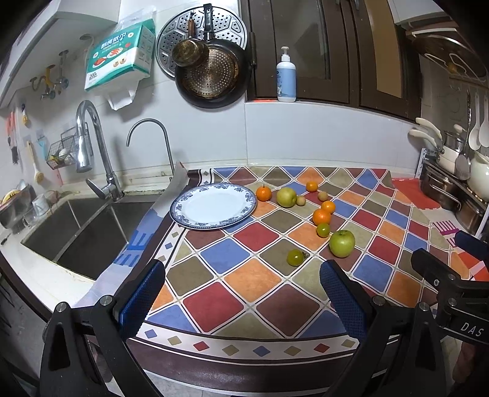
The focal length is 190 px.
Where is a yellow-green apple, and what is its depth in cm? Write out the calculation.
Pixel: (286, 197)
Edges: (276, 197), (297, 197)
Apparent size = 297 - 276 = 21 px
True size ~ 5.2 cm
Depth = focal length * true size / apparent size = 190 * 5.2 / 21 = 47.0 cm
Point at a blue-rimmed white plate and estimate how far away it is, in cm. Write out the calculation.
Pixel: (213, 205)
Edges: (169, 210), (256, 201)
Apparent size = sqrt((256 - 169)**2 + (210 - 201)**2) = 87 px
True size ~ 22.0 cm
Depth = focal length * true size / apparent size = 190 * 22.0 / 87 = 48.0 cm
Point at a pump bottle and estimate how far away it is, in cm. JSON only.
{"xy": [286, 78], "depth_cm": 45.5}
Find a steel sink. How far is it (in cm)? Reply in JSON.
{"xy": [82, 232], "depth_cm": 43.9}
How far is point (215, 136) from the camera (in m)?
0.570
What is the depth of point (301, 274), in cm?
28.5
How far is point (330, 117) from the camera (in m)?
0.501
